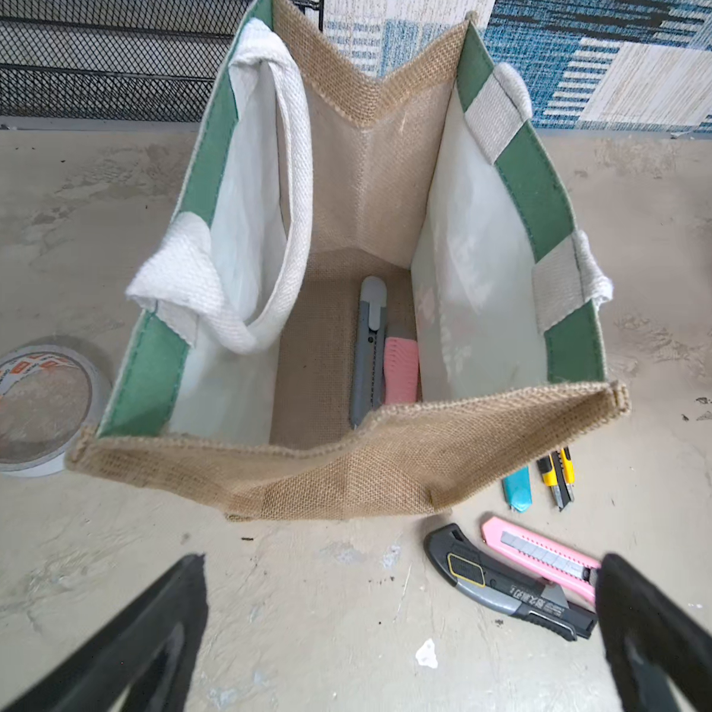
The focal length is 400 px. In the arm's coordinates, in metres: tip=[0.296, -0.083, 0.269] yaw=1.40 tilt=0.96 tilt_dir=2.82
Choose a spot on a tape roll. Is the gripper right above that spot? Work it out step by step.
Tape roll: at (27, 410)
Going straight down, the gripper lands at: (340, 568)
Offset right in the image ≈ -0.253 m
Offset up in the image ≈ 0.106 m
Image right, in the arm's axes = (cos(yaw), sin(yaw)) = (cos(1.40), sin(1.40)) = (0.170, 0.985)
Image up, in the arm's axes = (-sin(yaw), cos(yaw)) = (-0.985, 0.170)
Move = offset right × image right + offset up × image up = -0.253 × (0.170, 0.985) + 0.106 × (-0.985, 0.170) = (-0.147, -0.231) m
Target = tip + move = (0.296, -0.083) + (-0.147, -0.231) = (0.149, -0.314) m
Length of the move = √((-0.147)² + (-0.231)²) = 0.274 m
Lined up (within 0.02 m)? 0.274 ≥ 0.02, so no
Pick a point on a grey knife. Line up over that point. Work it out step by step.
Grey knife: at (369, 345)
Going straight down, the gripper lands at: (340, 568)
Offset right in the image ≈ 0.015 m
Offset up in the image ≈ 0.179 m
Image right, in the arm's axes = (cos(yaw), sin(yaw)) = (cos(1.40), sin(1.40)) = (0.170, 0.985)
Image up, in the arm's axes = (-sin(yaw), cos(yaw)) = (-0.985, 0.170)
Move = offset right × image right + offset up × image up = 0.015 × (0.170, 0.985) + 0.179 × (-0.985, 0.170) = (-0.174, 0.045) m
Target = tip + move = (0.296, -0.083) + (-0.174, 0.045) = (0.122, -0.038) m
Length of the move = √((-0.174)² + 0.045²) = 0.180 m
Lined up already (within 0.02 m)? 0.180 ≥ 0.02, so no
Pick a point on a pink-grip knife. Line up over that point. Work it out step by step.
Pink-grip knife: at (401, 370)
Going straight down, the gripper lands at: (340, 568)
Offset right in the image ≈ 0.046 m
Offset up in the image ≈ 0.155 m
Image right, in the arm's axes = (cos(yaw), sin(yaw)) = (cos(1.40), sin(1.40)) = (0.170, 0.985)
Image up, in the arm's axes = (-sin(yaw), cos(yaw)) = (-0.985, 0.170)
Move = offset right × image right + offset up × image up = 0.046 × (0.170, 0.985) + 0.155 × (-0.985, 0.170) = (-0.145, 0.072) m
Target = tip + move = (0.296, -0.083) + (-0.145, 0.072) = (0.151, -0.011) m
Length of the move = √((-0.145)² + 0.072²) = 0.162 m
Lined up already (within 0.02 m)? 0.162 ≥ 0.02, so no
